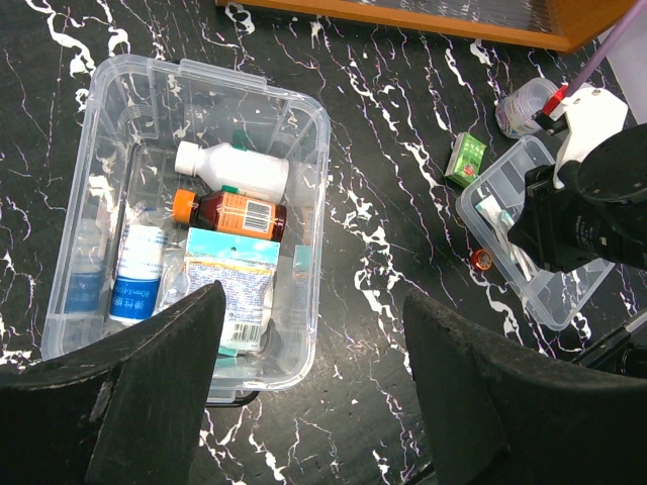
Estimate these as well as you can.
- The white bottle at (225, 166) — how wide is it in reality (m)?
- 0.037 m
- Estimate the physical length of the white bottle at (225, 166) from the picture. Measure in m.
- 0.100 m
- dist the white bottle at (225, 166) to the medicine kit at (198, 186) (m)?
- 0.049 m
- Distance of the white bottle at (225, 166) from the lens (m)?
- 0.353 m
